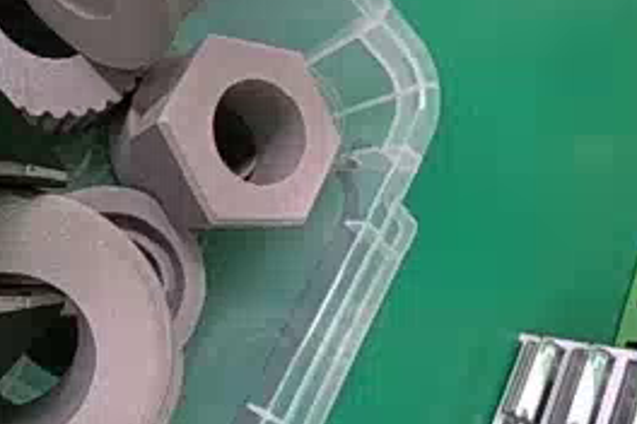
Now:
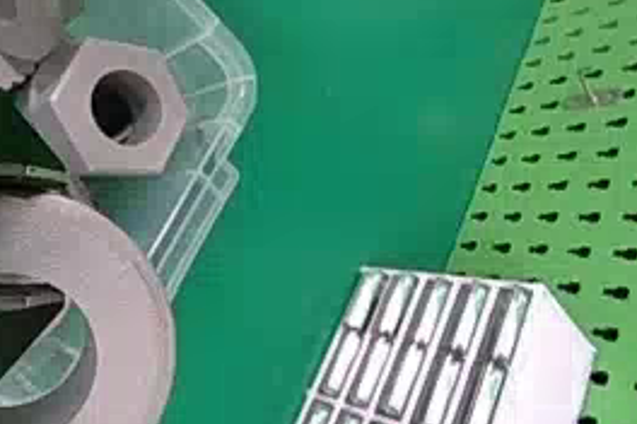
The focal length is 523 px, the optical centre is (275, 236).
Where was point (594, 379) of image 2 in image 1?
out of view
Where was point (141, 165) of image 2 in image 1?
[279, 210]
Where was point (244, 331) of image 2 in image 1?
[383, 423]
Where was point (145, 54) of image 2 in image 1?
[283, 56]
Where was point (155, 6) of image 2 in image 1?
out of view
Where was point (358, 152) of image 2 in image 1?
[514, 190]
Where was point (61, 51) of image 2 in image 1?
[173, 58]
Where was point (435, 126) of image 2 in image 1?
[602, 156]
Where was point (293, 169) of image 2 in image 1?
[439, 213]
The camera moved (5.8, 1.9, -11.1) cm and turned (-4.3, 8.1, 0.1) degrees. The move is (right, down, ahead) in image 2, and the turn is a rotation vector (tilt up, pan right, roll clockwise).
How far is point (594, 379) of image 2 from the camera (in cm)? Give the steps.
In image 1: out of view, so can't triangulate
Depth ≈ 55.1 cm
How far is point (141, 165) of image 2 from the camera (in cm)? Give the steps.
In image 1: (279, 210)
Lens distortion: small
With the camera's turn undone = (279, 210) rotated by (4.3, -8.1, -0.1) degrees = (204, 170)
Disparity in x = 204 - 141 = 63 px
Pixels from centre = 204 - 275 = -71 px
Depth = (focal length · move right - pixels from centre · move ahead) / disparity = (523 · 5.8 - (-71) · (-11.1)) / 63 = (3033.4 - 788.1) / 63 = 2245.3 / 63 = 35.6 cm
